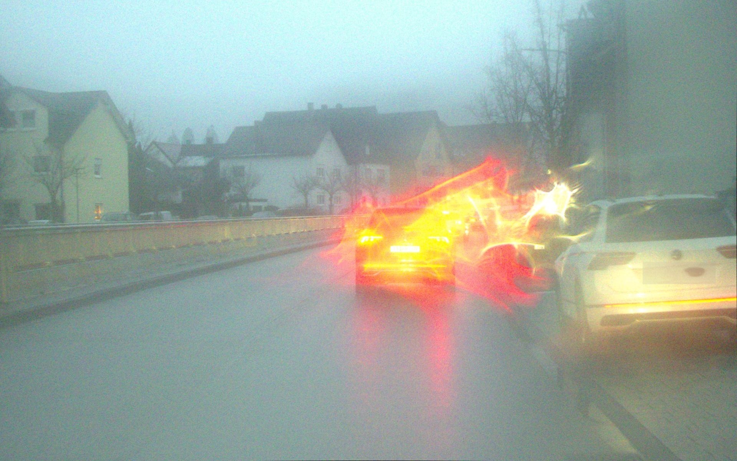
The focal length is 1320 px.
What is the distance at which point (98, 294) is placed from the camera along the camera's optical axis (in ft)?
72.4

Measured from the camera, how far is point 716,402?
1039 centimetres

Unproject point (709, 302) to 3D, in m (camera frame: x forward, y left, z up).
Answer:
(12.79, -3.34, -0.74)

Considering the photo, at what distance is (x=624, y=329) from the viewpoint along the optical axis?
42.5 ft

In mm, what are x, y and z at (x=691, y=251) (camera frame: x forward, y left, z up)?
(12934, -3199, -249)

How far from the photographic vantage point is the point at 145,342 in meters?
15.0

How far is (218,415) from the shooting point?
9.75 meters

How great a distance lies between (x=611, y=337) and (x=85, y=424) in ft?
19.0

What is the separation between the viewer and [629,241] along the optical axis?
13131 millimetres

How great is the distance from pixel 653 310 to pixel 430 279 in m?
9.88

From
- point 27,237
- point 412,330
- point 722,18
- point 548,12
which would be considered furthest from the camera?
point 722,18

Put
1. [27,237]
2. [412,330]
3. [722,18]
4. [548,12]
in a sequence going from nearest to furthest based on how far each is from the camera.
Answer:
[27,237] → [412,330] → [548,12] → [722,18]

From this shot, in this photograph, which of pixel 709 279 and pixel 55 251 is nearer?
pixel 709 279

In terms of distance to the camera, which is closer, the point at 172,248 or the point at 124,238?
the point at 124,238

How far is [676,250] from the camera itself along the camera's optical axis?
13.0m

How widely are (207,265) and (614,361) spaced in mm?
19269

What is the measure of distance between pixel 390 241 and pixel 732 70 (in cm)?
1386

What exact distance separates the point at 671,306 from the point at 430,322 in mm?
9969

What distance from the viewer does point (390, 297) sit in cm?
2264

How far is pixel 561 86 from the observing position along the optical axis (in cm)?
2497

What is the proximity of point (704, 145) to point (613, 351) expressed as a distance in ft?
68.5

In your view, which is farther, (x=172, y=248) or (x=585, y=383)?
(x=172, y=248)

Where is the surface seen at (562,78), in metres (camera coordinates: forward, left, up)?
(25.11, -3.74, 2.80)
